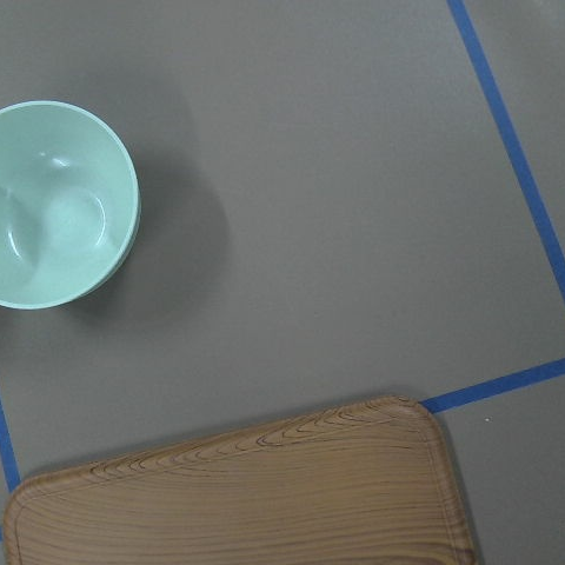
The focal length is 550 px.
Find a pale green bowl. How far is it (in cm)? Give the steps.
Position in the image: (35, 212)
Endpoints: (37, 101), (37, 307)
Apparent span = 307 - 101 = 206 px
True span ≈ 13.3 cm
Depth = focal length × true span / apparent span = 550 × 13.3 / 206 = 35.5 cm
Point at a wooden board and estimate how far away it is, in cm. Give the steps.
Position in the image: (350, 483)
Endpoints: (27, 480), (453, 480)
Apparent span = 453 - 27 = 426 px
True span ≈ 28.1 cm
Depth = focal length × true span / apparent span = 550 × 28.1 / 426 = 36.3 cm
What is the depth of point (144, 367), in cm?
38.4
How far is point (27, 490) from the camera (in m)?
0.37
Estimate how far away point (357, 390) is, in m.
0.37
